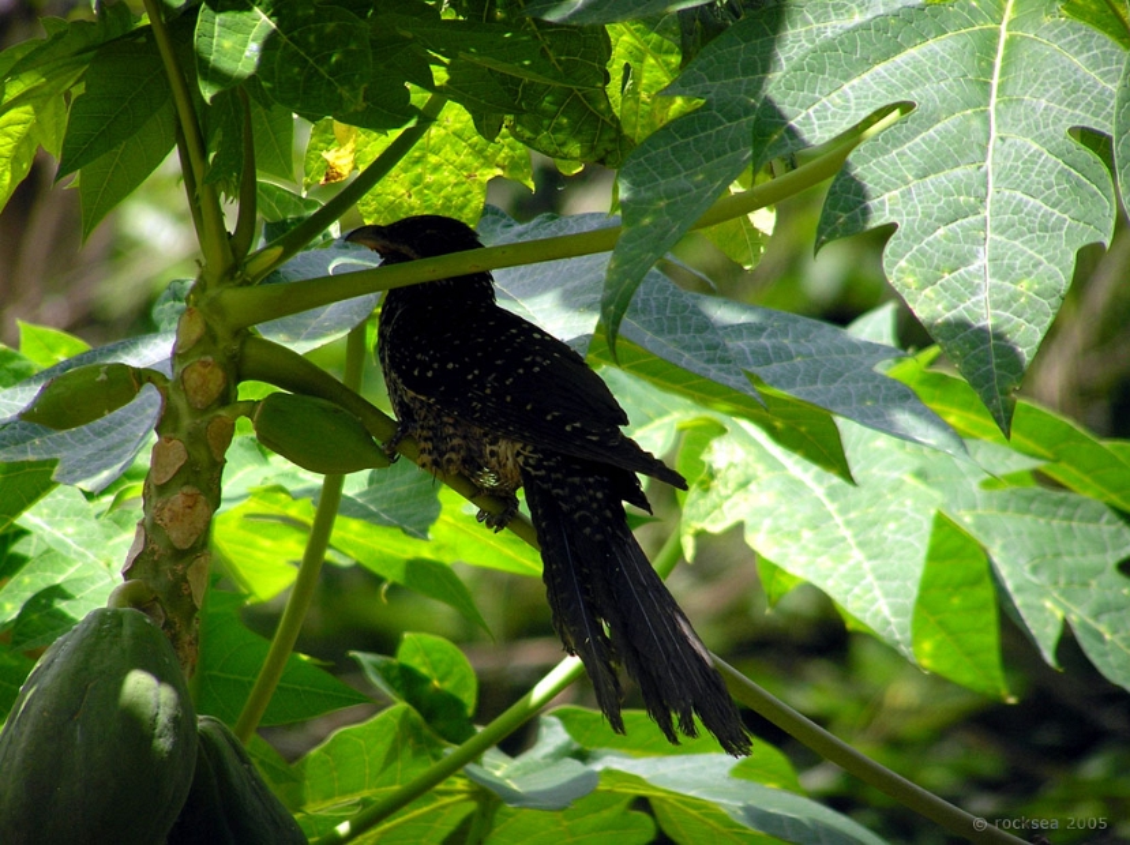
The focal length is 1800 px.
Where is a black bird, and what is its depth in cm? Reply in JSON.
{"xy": [559, 465], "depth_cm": 121.4}
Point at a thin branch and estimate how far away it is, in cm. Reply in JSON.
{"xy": [517, 252], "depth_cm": 89.0}
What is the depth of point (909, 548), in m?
1.226
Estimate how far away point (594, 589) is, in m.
1.087
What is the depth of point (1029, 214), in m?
0.829
